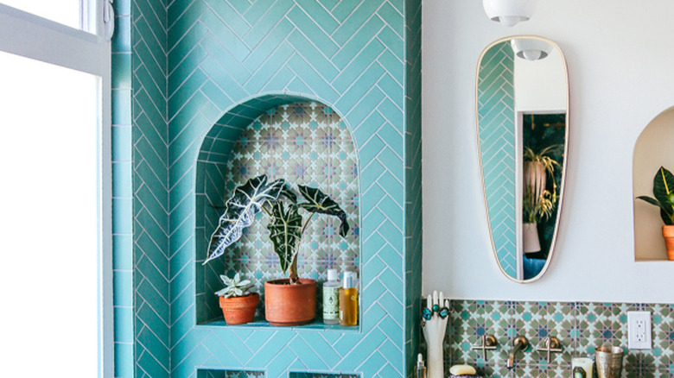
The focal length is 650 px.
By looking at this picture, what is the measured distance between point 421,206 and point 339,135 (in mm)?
401

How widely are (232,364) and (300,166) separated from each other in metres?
0.75

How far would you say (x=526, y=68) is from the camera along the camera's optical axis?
2.24 m

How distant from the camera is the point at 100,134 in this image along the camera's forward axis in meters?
2.01

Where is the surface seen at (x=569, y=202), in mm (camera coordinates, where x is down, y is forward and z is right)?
(46, 2238, 805)

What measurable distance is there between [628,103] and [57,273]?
1.90 metres

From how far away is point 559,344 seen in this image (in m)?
2.23

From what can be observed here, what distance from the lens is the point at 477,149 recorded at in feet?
7.54

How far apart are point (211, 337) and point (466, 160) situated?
1096 millimetres

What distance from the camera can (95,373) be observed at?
199 cm

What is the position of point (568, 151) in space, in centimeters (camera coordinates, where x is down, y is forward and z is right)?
(-13, 223, 80)

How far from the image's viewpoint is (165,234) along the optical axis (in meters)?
2.26

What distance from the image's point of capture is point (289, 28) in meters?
2.20

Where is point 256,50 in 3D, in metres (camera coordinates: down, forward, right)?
(-0.48, 2.22, -0.28)

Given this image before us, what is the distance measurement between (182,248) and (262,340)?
0.43 meters

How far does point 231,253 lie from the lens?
248cm

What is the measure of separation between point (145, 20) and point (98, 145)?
17.8 inches

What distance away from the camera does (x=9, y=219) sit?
1.67 m
